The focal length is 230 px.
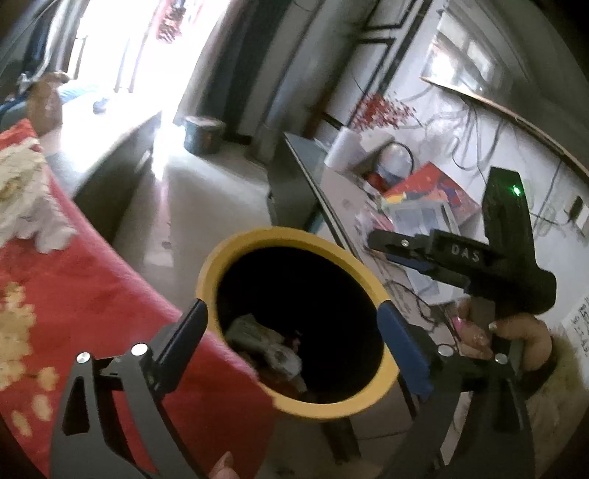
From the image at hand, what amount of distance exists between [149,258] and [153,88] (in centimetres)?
210.5

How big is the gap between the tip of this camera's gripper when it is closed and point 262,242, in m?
0.191

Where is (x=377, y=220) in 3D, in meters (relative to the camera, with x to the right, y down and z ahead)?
(0.256, -0.065, 0.654)

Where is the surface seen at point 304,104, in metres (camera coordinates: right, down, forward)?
(0.082, -1.030, 1.478)

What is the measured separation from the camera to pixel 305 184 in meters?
0.812

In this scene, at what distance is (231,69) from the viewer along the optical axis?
1.320 m

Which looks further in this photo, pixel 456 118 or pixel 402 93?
pixel 402 93

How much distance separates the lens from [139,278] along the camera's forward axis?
14.7 cm

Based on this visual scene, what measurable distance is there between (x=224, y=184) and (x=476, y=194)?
1.332 m

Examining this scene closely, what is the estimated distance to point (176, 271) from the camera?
786mm

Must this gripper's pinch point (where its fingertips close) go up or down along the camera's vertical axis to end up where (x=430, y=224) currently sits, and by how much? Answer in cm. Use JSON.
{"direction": "up", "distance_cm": 8.5}

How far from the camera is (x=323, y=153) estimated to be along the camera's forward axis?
1.089 m

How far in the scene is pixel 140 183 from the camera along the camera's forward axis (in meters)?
1.038

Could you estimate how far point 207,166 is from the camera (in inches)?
56.60

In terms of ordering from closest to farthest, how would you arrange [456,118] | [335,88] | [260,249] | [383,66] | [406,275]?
[260,249] < [406,275] < [456,118] < [383,66] < [335,88]

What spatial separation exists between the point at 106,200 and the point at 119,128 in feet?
0.972

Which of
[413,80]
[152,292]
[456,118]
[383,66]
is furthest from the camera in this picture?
[383,66]

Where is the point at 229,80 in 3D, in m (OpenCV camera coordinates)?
(-0.504, -1.260, 1.385)

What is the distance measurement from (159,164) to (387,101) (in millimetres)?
1371

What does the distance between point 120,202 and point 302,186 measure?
0.764 m

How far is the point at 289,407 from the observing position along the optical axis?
15.1cm

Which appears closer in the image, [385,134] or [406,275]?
[406,275]

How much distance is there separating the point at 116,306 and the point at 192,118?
1.765 meters

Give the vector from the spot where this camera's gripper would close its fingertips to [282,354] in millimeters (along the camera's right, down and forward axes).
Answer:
(-19, 165, 235)

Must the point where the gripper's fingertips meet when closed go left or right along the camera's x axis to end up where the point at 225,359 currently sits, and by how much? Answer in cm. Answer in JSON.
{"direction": "left", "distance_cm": 4.0}

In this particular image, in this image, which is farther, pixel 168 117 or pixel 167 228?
pixel 168 117

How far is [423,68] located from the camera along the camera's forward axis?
2.138ft
